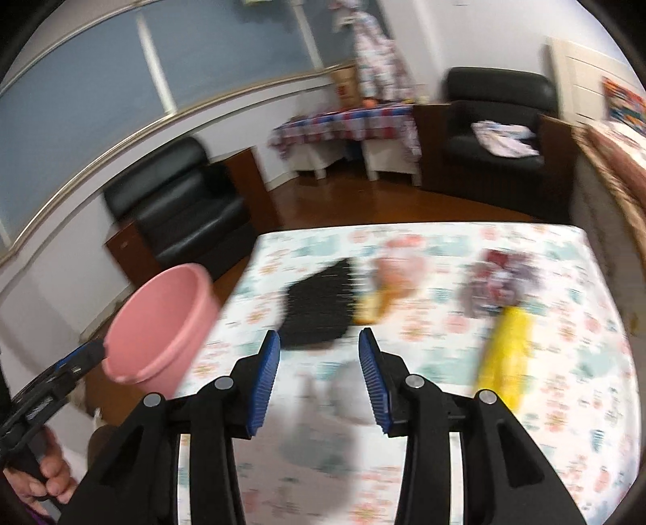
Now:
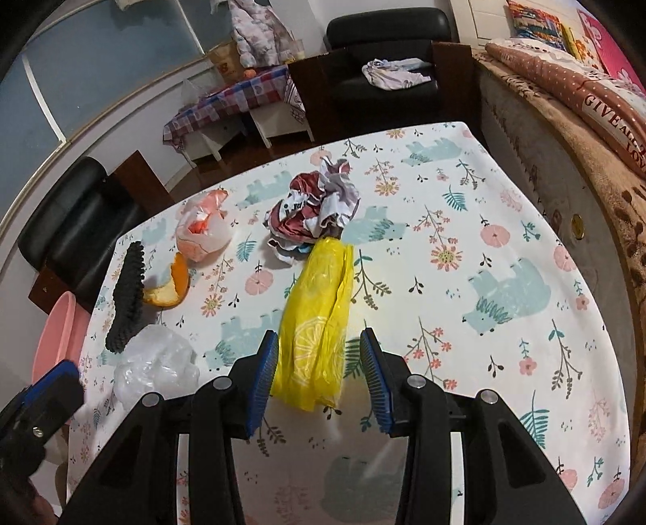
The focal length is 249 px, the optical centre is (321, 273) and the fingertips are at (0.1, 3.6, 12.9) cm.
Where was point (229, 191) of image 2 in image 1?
[422, 239]
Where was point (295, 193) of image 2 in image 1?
[499, 268]
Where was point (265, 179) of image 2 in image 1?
[446, 237]
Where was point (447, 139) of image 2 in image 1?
[568, 243]
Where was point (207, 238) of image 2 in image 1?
[412, 276]
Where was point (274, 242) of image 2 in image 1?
[476, 299]
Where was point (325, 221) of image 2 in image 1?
[521, 296]
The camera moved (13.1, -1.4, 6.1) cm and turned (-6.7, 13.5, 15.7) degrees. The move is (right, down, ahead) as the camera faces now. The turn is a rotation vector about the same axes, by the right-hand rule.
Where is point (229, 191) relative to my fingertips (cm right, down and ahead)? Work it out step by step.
Same point in image 1: (422, 239)
Lens distortion: too large to triangulate
Depth by eye ≈ 26.0 cm
Right of the camera ≈ -10.5 cm
Down from the camera ≈ -9.4 cm
Offset = (right, down, depth) - fingertips = (-10.5, -9.4, 26.0) - (0.1, 3.6, 12.9) = (-10.6, -13.0, 13.1) cm
Between the fingers? no
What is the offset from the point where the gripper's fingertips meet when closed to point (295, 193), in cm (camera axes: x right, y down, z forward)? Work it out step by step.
Same point in image 1: (499, 268)
Lens distortion: too large to triangulate
Depth by eye ≈ 15.9 cm
Right of the camera ≈ -1.7 cm
Down from the camera ≈ -5.3 cm
Offset = (right, down, depth) - fingertips = (-1.7, -5.3, 15.9) - (0.1, 3.6, 12.9) = (-1.8, -8.9, 3.0) cm
Between the fingers? no
